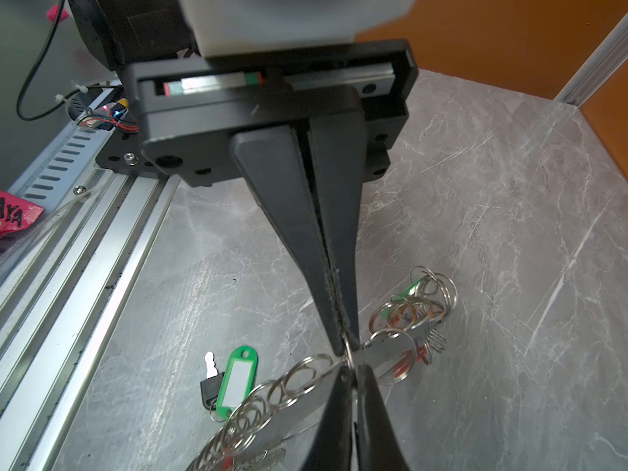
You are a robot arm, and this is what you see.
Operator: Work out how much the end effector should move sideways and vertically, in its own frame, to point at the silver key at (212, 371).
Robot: Left: 11.1 centimetres, down: 10.5 centimetres.
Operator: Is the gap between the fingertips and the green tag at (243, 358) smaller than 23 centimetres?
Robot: Yes.
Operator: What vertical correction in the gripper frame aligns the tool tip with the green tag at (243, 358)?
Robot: Down: 10.3 centimetres.
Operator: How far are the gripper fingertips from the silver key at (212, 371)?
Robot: 17.2 centimetres.
